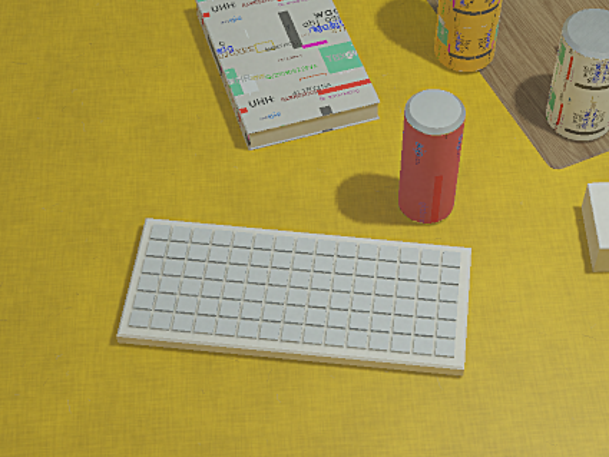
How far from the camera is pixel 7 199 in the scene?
4.086 ft

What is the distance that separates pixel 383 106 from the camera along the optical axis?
1312mm

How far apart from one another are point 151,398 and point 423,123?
0.33 metres

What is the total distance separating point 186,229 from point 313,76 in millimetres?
218

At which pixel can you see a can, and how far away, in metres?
[430,155], 1.139 metres

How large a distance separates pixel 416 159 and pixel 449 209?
0.280 feet

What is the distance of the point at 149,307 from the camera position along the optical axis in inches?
45.24

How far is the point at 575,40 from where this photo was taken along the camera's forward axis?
3.917ft

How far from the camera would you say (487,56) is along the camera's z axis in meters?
1.32

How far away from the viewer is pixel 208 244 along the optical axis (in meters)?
1.19

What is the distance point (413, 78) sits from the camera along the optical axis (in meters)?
1.33

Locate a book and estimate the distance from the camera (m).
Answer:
(285, 60), 1.317 m

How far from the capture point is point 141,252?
1189mm

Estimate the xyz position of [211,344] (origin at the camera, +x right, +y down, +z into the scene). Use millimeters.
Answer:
(-80, 100, 1130)

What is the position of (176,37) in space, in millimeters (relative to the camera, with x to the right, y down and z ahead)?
(-133, -199, 1373)
